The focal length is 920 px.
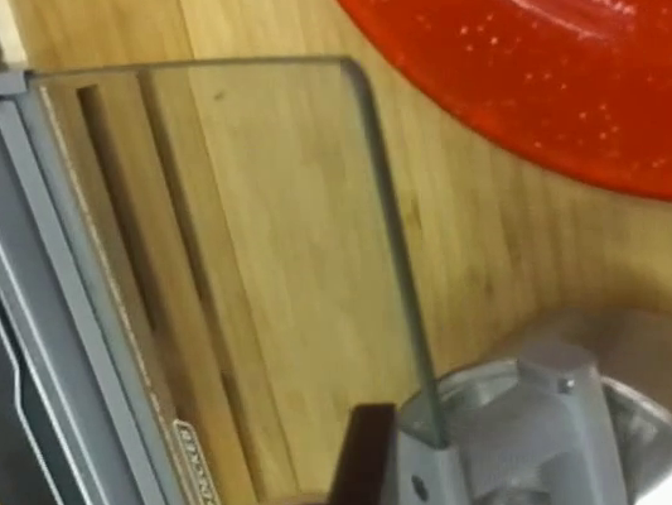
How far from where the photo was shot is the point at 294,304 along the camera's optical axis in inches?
14.81

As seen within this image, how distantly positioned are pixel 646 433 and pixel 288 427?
0.21 metres

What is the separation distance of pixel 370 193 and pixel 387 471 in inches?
8.18

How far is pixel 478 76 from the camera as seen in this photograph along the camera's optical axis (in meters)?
0.26

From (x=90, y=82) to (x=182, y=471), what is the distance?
0.447 ft

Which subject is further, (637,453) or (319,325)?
(319,325)

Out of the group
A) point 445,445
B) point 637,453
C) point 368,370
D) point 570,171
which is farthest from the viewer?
point 368,370

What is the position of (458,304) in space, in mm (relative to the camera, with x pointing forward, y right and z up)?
(326, 43, -19)

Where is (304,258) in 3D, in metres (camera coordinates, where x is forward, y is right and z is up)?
(0.364, -0.011, -0.003)

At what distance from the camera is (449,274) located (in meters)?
0.32

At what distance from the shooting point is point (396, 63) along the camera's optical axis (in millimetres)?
271

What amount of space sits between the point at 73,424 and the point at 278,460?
0.362 ft

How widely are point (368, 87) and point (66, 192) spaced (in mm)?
101

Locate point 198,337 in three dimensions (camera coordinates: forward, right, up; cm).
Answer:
(37.1, -5.2, -3.4)

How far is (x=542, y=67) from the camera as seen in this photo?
0.830 ft

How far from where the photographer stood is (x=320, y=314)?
37.0 centimetres

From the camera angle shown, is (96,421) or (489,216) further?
(96,421)

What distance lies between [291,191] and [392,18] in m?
0.10

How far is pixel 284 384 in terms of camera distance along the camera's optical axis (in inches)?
15.64

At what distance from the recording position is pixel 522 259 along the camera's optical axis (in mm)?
302

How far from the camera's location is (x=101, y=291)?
320mm

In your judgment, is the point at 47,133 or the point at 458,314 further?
the point at 458,314

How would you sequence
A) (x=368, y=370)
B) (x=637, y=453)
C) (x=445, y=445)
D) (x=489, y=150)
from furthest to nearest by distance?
(x=368, y=370) → (x=489, y=150) → (x=637, y=453) → (x=445, y=445)
